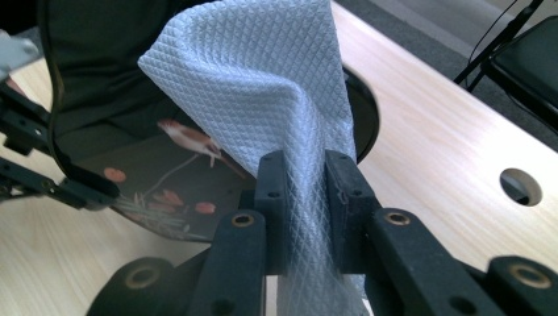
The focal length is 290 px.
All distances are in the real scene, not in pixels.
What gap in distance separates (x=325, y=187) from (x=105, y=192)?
0.640 feet

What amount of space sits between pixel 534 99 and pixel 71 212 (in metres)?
1.068

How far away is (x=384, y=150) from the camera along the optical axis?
14.07 inches

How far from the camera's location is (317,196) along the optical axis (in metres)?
0.089

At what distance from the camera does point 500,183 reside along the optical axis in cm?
34.9

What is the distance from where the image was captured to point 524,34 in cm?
86.7

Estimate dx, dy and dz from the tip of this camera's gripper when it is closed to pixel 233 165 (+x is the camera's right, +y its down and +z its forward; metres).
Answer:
(-0.037, -0.002, 0.067)

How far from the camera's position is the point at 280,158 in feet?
0.308

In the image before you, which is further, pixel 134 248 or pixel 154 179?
pixel 134 248

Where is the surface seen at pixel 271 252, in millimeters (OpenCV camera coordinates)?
(-2, 25, 75)

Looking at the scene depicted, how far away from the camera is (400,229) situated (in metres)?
0.064

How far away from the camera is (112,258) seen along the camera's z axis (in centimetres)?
27.9

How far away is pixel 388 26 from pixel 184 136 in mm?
1593

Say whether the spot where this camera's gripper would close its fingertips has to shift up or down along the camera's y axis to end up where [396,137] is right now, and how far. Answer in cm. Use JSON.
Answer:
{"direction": "up", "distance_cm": 3.2}

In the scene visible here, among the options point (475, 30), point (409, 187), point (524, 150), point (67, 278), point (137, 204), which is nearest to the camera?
point (137, 204)

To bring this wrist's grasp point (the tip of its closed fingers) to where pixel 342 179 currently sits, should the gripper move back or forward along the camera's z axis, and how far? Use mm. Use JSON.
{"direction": "back", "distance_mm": 31}

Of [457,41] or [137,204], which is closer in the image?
[137,204]

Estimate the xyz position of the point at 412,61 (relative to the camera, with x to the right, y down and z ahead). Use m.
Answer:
(0.205, -0.148, 0.436)

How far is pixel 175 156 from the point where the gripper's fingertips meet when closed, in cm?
9.7

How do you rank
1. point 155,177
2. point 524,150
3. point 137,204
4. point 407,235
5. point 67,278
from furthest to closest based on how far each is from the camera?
1. point 524,150
2. point 67,278
3. point 137,204
4. point 155,177
5. point 407,235

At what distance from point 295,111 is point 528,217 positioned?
14.83 inches

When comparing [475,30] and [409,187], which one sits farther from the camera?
[475,30]

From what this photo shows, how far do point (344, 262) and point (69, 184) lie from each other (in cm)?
21.0

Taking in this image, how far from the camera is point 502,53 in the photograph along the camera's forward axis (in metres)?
0.835

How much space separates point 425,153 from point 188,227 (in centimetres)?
29.4

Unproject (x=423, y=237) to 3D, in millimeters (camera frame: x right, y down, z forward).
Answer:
(31, 17, 62)

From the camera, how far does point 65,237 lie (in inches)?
11.22
